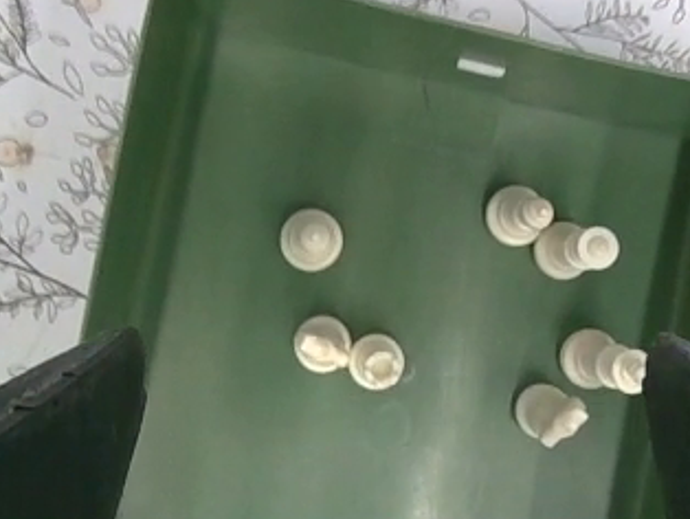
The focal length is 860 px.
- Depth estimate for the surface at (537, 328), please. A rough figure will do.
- 0.28 meters
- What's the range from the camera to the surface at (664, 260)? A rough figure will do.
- 0.29 meters
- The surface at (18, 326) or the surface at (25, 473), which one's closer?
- The surface at (25, 473)
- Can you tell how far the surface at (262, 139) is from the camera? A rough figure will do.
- 0.28 meters
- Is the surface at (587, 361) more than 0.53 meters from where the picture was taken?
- Nope
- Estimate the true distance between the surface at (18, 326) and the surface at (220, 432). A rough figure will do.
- 0.07 meters
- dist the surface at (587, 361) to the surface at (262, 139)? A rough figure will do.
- 0.13 meters
